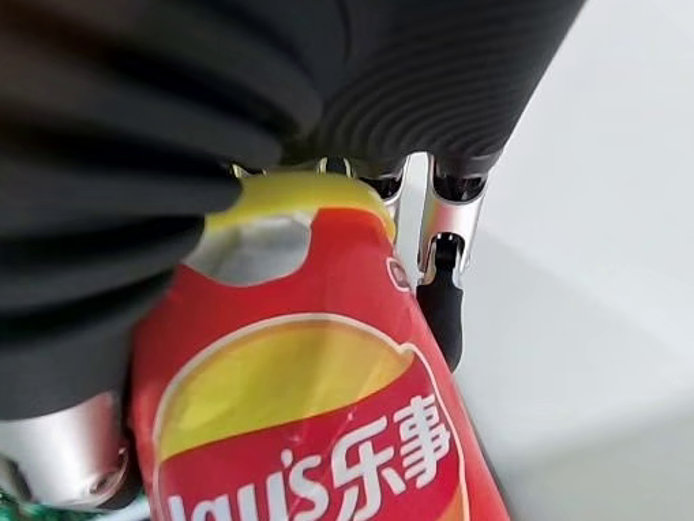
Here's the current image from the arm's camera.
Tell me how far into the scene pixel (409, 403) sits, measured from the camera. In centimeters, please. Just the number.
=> 7
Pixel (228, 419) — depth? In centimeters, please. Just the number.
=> 7
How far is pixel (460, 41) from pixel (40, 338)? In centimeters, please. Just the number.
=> 7
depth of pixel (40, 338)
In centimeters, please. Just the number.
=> 6
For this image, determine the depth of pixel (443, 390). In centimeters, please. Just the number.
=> 8
